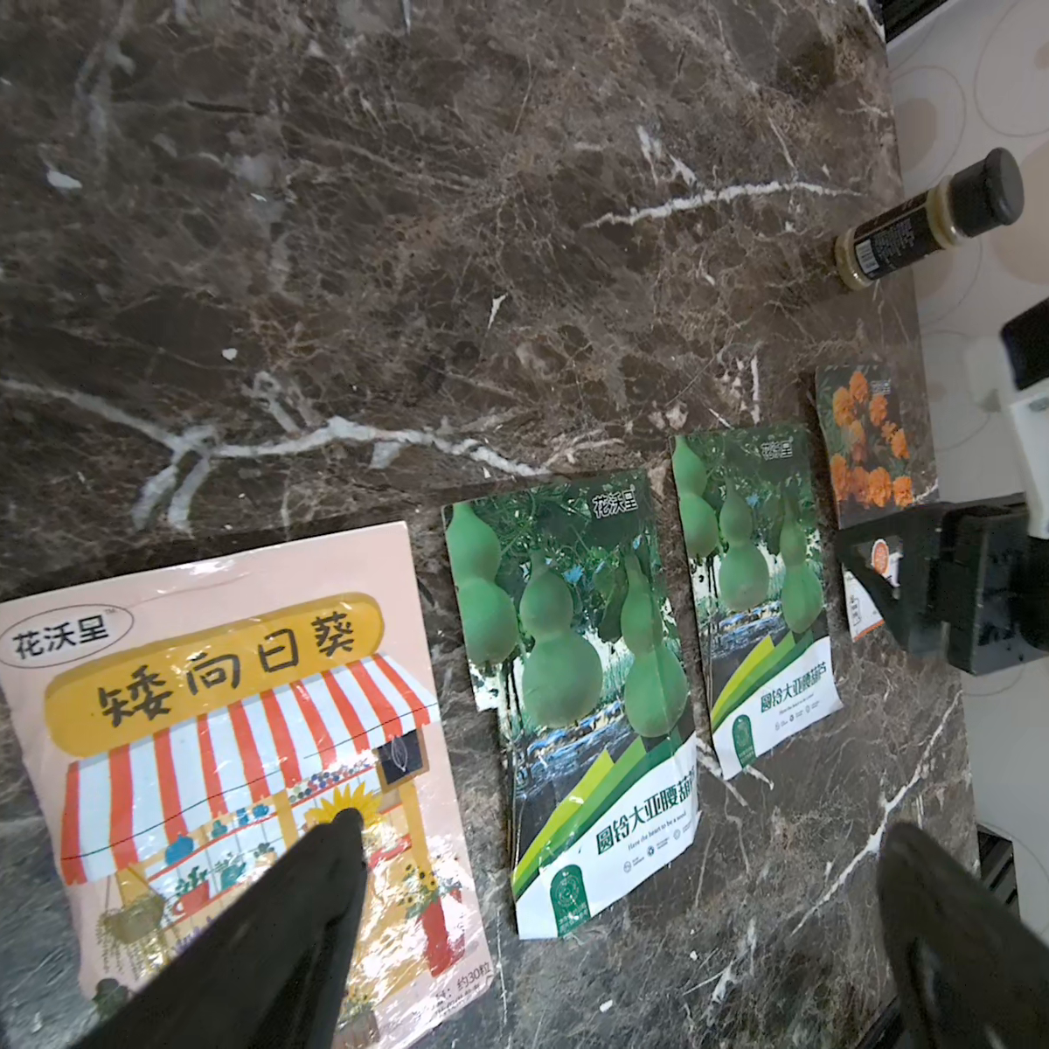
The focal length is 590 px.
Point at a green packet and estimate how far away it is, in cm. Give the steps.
Pixel: (570, 631)
Endpoints: (542, 486), (620, 897)
Size in the image = sqrt((620 - 542)**2 + (897 - 486)**2) = 418 px
True size ~ 17.5 cm
Distance from the camera = focal length * true size / size in the image = 590 * 17.5 / 418 = 24.7 cm
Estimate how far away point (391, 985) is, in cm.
20.6
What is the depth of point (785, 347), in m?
0.376
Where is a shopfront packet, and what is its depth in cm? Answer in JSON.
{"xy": [220, 693], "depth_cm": 17.9}
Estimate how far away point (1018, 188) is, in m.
0.350
